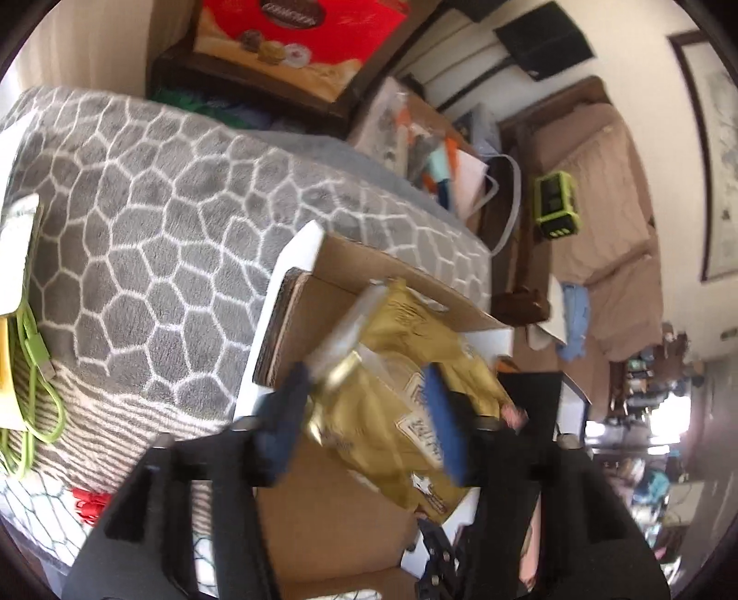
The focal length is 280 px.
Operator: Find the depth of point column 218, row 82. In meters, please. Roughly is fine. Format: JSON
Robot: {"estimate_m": 0.35}
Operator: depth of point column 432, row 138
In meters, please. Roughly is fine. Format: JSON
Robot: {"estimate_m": 0.53}
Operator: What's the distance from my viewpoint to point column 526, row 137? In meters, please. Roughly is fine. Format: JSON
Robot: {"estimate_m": 0.66}
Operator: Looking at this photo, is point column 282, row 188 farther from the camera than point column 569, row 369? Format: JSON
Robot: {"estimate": false}
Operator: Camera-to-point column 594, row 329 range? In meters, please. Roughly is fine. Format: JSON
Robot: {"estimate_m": 1.12}
